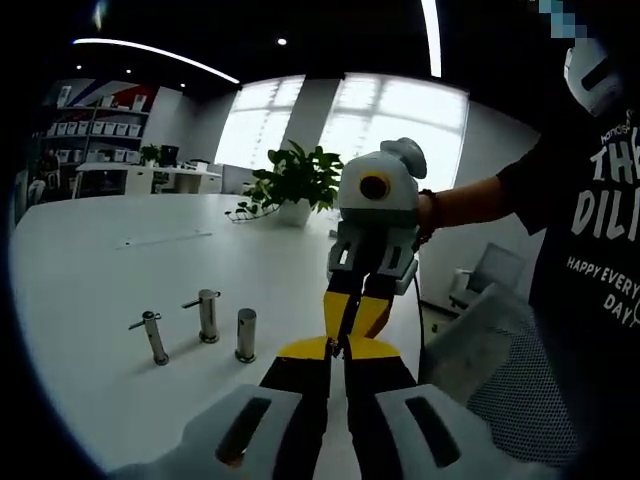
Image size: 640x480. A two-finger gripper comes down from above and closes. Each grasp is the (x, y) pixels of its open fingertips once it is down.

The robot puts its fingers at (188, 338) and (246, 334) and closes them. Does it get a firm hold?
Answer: No

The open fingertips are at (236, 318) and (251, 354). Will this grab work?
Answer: Yes

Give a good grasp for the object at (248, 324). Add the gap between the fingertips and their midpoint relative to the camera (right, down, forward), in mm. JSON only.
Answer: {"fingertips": [[227, 332], [264, 337]], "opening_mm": 40, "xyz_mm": [-92, 96, 195]}

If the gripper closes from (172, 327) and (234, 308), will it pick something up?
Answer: Yes

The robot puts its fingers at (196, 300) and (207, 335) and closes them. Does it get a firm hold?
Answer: Yes

